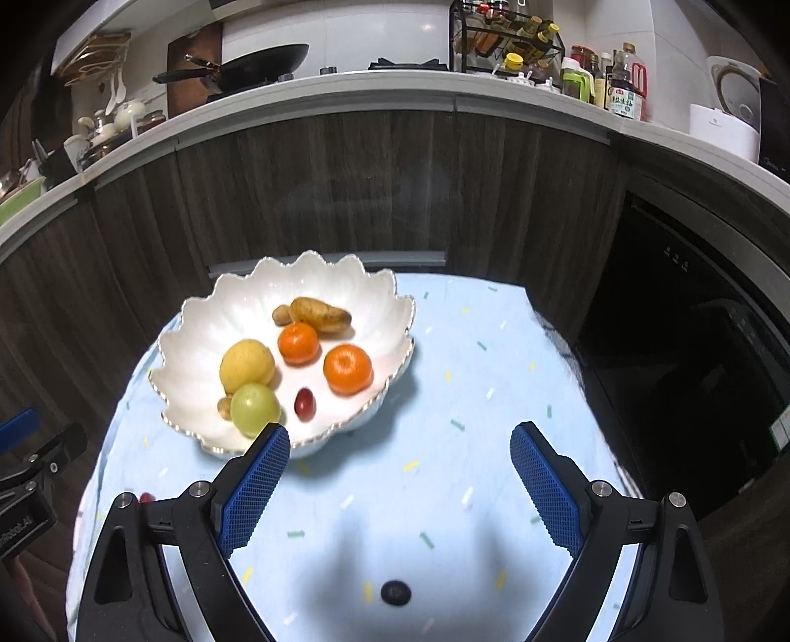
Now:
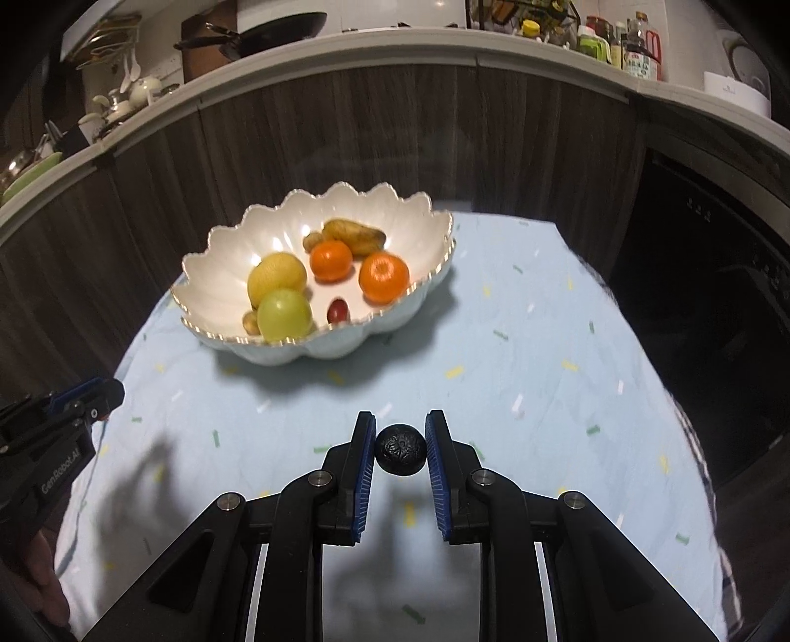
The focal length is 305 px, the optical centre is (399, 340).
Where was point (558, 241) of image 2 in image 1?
[525, 309]
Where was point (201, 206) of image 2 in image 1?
[180, 252]
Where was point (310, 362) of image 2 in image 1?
hidden
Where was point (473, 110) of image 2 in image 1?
[449, 159]
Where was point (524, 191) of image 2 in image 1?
[498, 241]
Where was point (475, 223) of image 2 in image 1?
[444, 290]
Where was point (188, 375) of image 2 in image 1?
[172, 453]
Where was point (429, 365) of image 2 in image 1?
[388, 458]
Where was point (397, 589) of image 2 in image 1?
out of view
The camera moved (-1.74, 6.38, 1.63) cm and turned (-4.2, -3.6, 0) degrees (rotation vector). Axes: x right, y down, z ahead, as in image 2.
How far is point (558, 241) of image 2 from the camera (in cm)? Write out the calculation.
Same point in image 1: (525, 309)
Lens distortion: too large to triangulate
Depth ≈ 35.3 cm
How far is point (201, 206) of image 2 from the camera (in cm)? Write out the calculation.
Same point in image 1: (180, 252)
Lens distortion: too large to triangulate
Depth ≈ 59.4 cm
